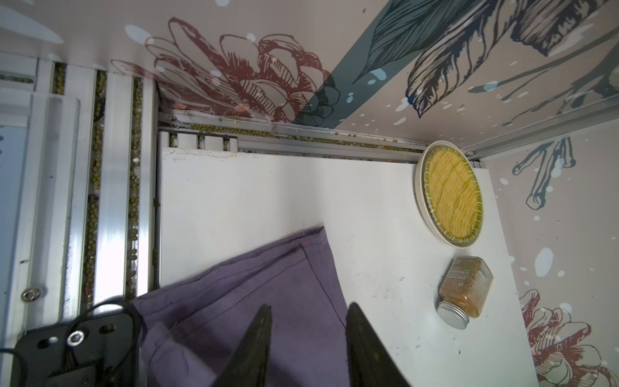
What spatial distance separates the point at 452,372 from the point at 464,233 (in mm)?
224

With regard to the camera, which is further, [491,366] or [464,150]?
[464,150]

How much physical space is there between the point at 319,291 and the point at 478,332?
0.367m

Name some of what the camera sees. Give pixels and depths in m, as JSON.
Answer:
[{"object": "leg hems", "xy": [268, 285], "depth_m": 0.257}]

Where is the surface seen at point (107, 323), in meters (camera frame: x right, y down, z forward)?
(-0.169, 0.106, 0.183)

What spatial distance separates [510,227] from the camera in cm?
55.1

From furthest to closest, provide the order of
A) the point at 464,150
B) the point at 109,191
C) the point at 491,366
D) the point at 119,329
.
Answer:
the point at 464,150
the point at 491,366
the point at 109,191
the point at 119,329

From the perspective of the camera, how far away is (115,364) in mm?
179

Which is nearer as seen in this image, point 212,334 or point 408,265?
point 212,334

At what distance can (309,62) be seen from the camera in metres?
0.243

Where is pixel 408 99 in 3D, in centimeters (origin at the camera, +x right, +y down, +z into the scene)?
(15.7, -13.2, 33.9)

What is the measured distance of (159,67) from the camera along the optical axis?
8.83 inches

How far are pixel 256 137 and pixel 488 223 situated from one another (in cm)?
55.5

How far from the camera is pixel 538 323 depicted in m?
0.509

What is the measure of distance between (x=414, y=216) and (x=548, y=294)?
411 millimetres

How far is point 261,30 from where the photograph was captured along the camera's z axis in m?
0.199

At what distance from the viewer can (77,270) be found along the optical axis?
7.32 inches

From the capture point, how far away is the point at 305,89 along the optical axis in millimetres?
287
